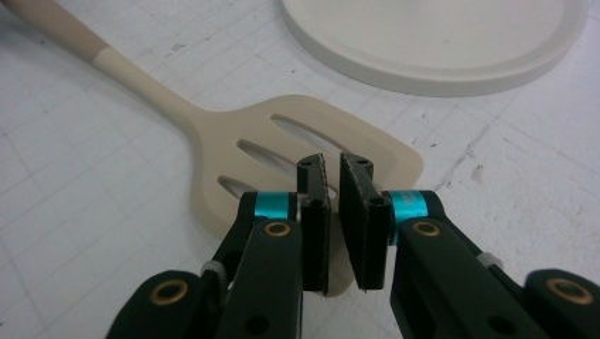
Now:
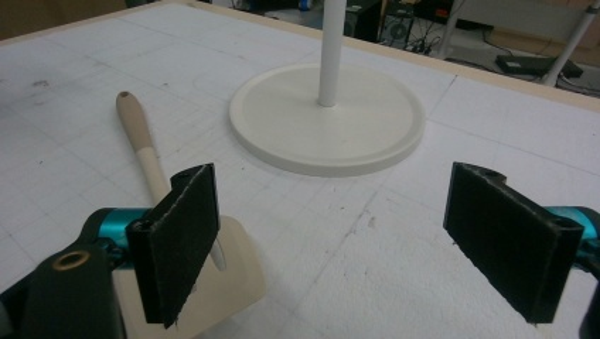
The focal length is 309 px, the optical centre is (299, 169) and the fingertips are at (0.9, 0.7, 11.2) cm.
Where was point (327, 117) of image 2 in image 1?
[423, 3]
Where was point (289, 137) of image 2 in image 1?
[363, 30]
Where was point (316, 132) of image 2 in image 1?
[404, 24]
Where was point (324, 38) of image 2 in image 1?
out of view
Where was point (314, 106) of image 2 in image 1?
out of view
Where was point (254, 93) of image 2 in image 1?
out of view
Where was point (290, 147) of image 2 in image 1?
[364, 45]
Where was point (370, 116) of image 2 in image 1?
[491, 5]
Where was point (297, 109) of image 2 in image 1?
out of view
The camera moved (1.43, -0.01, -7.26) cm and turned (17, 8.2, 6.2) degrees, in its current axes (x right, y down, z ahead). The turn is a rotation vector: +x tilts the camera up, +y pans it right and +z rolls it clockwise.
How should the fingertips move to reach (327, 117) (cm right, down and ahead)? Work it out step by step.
In image 1: (423, 3)
Lens distortion: small
Corrected for the turn = (423, 3) rotated by (-17, -8.2, -6.2) degrees = (353, 103)
Shift in x = 353 - 327 = 26 px
Pixels from centre = 353 - 299 = 54 px
Depth = (focal length * move right - pixels from centre * move ahead) / shift = (309 * 1.43 - 54 * (-7.26)) / 26 = (441.87 - (-392.04)) / 26 = 833.91 / 26 = 32.1 cm
Right of the camera = (x - centre x) * depth / focal length = (327 - 299) * 32.1 / 309 = 2.9 cm
Down from the camera = (y - centre y) * depth / focal length = (117 - 169) * 32.1 / 309 = -5.4 cm
Offset = (right, down, depth) - fingertips = (2.9, -5.4, 32.1) - (0.9, 0.7, 11.2) = (2.0, -6.1, 20.9) cm
Between the fingers? no
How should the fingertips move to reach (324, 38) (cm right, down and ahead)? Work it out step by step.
In image 1: out of view, so can't triangulate
Depth by eye ~ 28.2 cm
Right of the camera = (x - centre x) * depth / focal length = (324 - 299) * 28.2 / 309 = 2.3 cm
Down from the camera = (y - centre y) * depth / focal length = (38 - 169) * 28.2 / 309 = -12.0 cm
Offset = (right, down, depth) - fingertips = (2.3, -12.0, 28.2) - (0.9, 0.7, 11.2) = (1.4, -12.7, 17.0) cm
Between the fingers? no
